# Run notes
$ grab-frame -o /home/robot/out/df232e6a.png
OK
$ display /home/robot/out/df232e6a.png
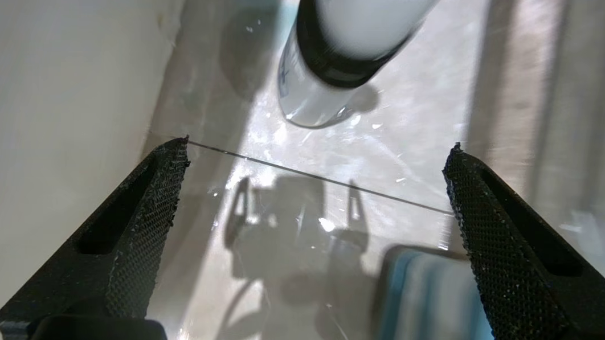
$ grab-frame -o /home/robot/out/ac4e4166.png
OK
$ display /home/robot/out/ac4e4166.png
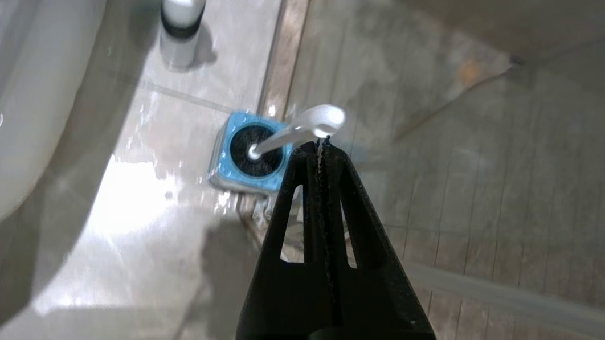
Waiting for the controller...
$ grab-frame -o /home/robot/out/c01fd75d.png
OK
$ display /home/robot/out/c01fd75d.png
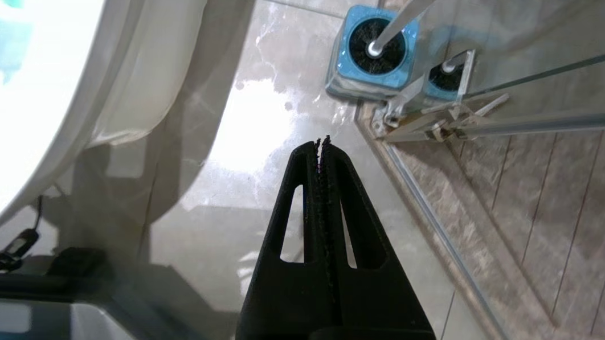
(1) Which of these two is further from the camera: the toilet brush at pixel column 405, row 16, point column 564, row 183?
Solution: Farther: point column 564, row 183
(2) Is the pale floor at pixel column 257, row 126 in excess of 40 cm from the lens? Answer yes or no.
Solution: Yes
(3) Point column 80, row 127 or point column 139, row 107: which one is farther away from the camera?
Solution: It's point column 139, row 107.
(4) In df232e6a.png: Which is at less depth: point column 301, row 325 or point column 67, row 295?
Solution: Point column 67, row 295 is closest.
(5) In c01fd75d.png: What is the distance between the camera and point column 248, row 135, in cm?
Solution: Its depth is about 68.5 cm.
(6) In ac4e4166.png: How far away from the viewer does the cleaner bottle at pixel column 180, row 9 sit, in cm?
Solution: About 47.9 cm.
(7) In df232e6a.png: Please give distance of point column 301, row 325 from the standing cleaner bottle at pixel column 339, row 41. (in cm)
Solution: Straight line: 27.9 cm.
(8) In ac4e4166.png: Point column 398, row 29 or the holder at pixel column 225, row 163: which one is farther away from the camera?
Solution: Looks like point column 398, row 29.
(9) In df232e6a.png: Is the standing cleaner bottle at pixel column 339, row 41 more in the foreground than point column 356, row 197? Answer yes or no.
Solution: Yes
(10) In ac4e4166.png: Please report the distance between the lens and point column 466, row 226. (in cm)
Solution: Its depth is about 84.7 cm.
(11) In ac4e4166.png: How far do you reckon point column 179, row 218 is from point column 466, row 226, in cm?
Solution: I'd say 63.3 cm.
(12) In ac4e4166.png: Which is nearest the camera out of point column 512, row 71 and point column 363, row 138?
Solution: Closer: point column 363, row 138
